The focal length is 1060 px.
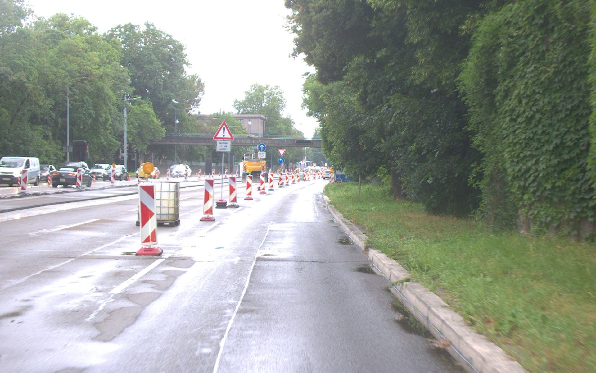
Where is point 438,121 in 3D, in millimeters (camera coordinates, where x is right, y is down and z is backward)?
(3737, -1603, -27847)

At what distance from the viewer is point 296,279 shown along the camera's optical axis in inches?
565

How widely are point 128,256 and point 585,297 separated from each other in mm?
9615

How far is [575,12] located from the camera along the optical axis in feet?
54.1

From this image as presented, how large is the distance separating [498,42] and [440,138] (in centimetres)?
753

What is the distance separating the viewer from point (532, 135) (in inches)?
728

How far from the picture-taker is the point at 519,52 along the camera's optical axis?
62.4 ft

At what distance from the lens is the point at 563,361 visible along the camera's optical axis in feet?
24.0

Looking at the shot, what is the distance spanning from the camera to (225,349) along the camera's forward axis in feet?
29.2

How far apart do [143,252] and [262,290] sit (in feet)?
18.5

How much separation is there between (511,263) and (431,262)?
5.28 ft

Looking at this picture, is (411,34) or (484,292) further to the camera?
(411,34)

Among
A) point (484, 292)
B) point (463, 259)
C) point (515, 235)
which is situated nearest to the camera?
point (484, 292)

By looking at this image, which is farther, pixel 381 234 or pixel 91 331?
pixel 381 234

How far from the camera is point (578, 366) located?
6.21 m

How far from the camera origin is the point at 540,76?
18.3 m

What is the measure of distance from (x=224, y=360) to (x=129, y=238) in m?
13.6

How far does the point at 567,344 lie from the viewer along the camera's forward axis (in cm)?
796

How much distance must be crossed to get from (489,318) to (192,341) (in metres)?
2.56

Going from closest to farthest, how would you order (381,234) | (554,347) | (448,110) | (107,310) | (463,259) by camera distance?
(554,347) < (107,310) < (463,259) < (381,234) < (448,110)

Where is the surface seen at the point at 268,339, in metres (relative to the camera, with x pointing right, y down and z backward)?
(-0.25, 1.38, -9.42)

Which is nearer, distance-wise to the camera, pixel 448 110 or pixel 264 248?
pixel 264 248

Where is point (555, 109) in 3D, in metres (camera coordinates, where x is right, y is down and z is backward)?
(4.42, -1.24, -18.10)
